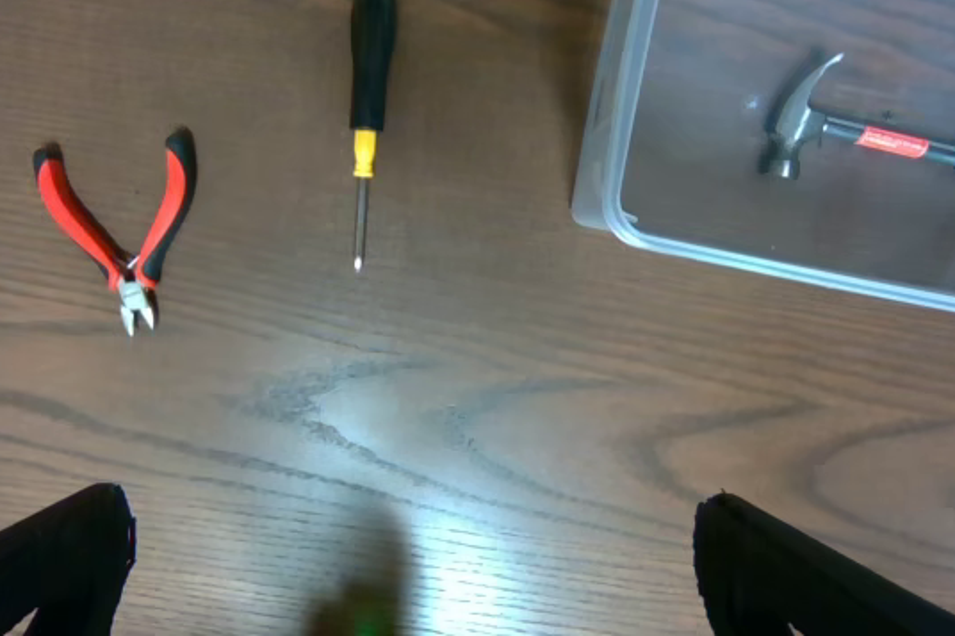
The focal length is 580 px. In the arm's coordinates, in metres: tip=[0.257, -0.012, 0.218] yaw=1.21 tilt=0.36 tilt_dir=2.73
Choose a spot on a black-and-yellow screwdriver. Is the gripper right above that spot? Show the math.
Black-and-yellow screwdriver: pixel (362, 125)
Going straight down, the gripper lands at: (406, 335)
Offset right in the image ≈ -0.024 m
Offset up in the image ≈ 0.112 m
Image right, in the arm's axes = (cos(yaw), sin(yaw)) = (cos(1.21), sin(1.21)) = (0.353, 0.936)
Image up, in the arm's axes = (-sin(yaw), cos(yaw)) = (-0.936, 0.353)
Move = offset right × image right + offset up × image up = -0.024 × (0.353, 0.936) + 0.112 × (-0.936, 0.353) = (-0.113, 0.017) m
New position = tip + move = (0.257, -0.012) + (-0.113, 0.017) = (0.144, 0.005) m
Length of the move = √((-0.113)² + 0.017²) = 0.114 m
Lined up (within 0.02 m)? 0.114 ≥ 0.02, so no
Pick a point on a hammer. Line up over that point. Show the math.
Hammer: pixel (806, 122)
Going straight down, the gripper lands at: (406, 335)
Offset right in the image ≈ 0.215 m
Offset up in the image ≈ 0.119 m
Image right, in the arm's axes = (cos(yaw), sin(yaw)) = (cos(1.21), sin(1.21)) = (0.353, 0.936)
Image up, in the arm's axes = (-sin(yaw), cos(yaw)) = (-0.936, 0.353)
Move = offset right × image right + offset up × image up = 0.215 × (0.353, 0.936) + 0.119 × (-0.936, 0.353) = (-0.035, 0.243) m
New position = tip + move = (0.257, -0.012) + (-0.035, 0.243) = (0.222, 0.231) m
Length of the move = √((-0.035)² + 0.243²) = 0.246 m
Lined up before the move (within 0.02 m)? 0.246 ≥ 0.02, so no
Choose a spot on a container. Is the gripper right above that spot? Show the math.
Container: pixel (865, 228)
Going straight down, the gripper lands at: (406, 335)
Offset right in the image ≈ 0.254 m
Offset up in the image ≈ 0.063 m
Image right, in the arm's axes = (cos(yaw), sin(yaw)) = (cos(1.21), sin(1.21)) = (0.353, 0.936)
Image up, in the arm's axes = (-sin(yaw), cos(yaw)) = (-0.936, 0.353)
Move = offset right × image right + offset up × image up = 0.254 × (0.353, 0.936) + 0.063 × (-0.936, 0.353) = (0.031, 0.260) m
New position = tip + move = (0.257, -0.012) + (0.031, 0.260) = (0.288, 0.248) m
Length of the move = √(0.031² + 0.260²) = 0.262 m
Lined up (within 0.02 m)? 0.262 ≥ 0.02, so no
